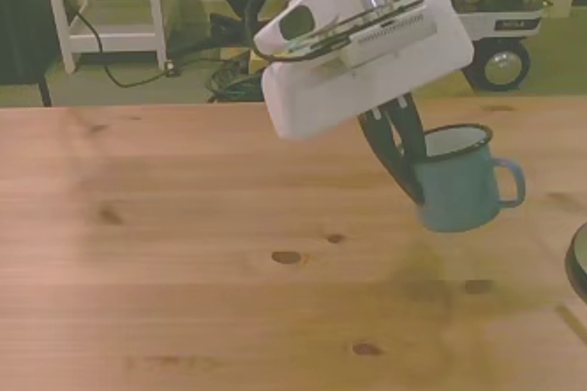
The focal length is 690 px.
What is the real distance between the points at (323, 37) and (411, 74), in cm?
9.2
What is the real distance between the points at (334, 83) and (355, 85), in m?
0.020
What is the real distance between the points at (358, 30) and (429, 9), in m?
0.078
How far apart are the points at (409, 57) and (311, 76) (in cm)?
9.5
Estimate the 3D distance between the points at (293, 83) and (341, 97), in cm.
4.5
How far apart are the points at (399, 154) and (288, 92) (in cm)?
12.1
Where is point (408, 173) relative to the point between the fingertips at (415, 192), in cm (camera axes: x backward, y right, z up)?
1.3, -1.0, 1.9
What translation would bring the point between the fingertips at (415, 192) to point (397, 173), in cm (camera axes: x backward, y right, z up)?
1.0, -1.9, 1.8
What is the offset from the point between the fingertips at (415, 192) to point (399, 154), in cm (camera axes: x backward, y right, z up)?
1.5, -1.8, 3.6
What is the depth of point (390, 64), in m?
0.625
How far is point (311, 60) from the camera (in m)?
0.608
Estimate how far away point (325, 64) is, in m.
0.614
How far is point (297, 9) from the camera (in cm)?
59.0
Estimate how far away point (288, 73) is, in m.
0.601
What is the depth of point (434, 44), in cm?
63.5
